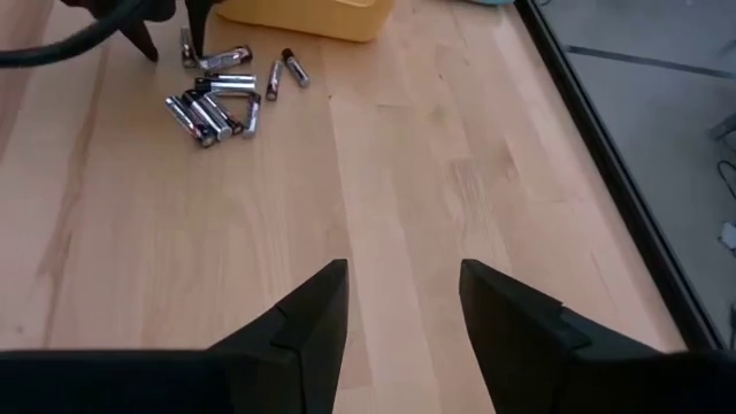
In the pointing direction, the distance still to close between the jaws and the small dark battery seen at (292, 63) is 29 cm.
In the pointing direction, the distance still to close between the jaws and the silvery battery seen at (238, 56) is 28 cm.
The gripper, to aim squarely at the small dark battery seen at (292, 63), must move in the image up.
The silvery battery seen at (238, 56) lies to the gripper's left.
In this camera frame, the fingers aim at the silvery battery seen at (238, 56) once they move up.
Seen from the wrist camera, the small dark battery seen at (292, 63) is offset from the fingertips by 9 cm to the left.
